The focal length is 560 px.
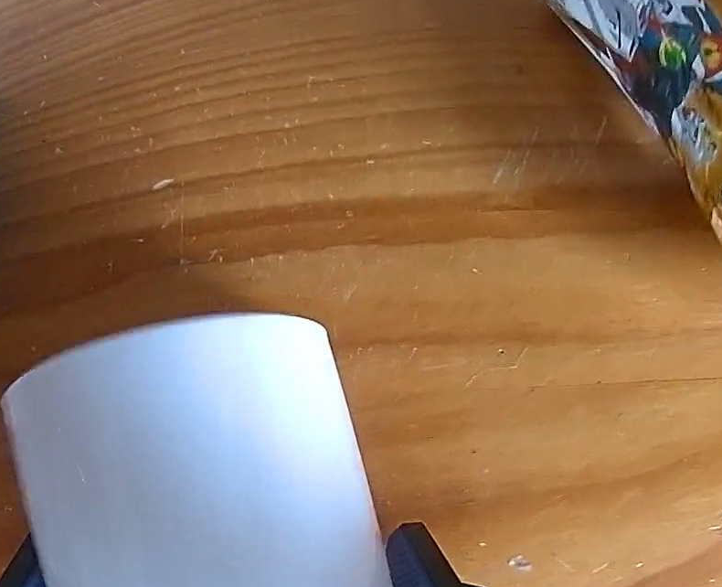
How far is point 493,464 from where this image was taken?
125 millimetres

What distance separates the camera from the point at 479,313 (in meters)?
0.14

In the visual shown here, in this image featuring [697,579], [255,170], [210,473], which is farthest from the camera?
[255,170]

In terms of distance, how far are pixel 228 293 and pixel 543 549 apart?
102 millimetres

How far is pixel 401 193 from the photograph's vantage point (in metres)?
0.15

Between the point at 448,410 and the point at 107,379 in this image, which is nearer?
the point at 107,379

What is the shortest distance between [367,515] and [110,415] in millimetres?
46

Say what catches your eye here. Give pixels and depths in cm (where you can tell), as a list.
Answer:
- plain white cup (213, 564): 6.9 cm
- printed clear cup (716, 80)

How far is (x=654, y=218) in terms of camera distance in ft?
0.46

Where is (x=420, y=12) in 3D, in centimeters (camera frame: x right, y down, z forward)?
(2.4, -9.2, 16.8)

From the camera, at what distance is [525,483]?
4.85 inches

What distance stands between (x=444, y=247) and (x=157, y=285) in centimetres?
7.8

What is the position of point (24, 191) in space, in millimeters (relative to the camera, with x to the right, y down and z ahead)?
(-112, -39, 166)

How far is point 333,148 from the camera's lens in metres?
0.15

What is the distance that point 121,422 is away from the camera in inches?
2.94

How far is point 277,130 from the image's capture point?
0.522 feet

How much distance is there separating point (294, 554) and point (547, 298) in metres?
0.09

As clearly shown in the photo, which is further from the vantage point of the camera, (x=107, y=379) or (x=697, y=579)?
(x=697, y=579)
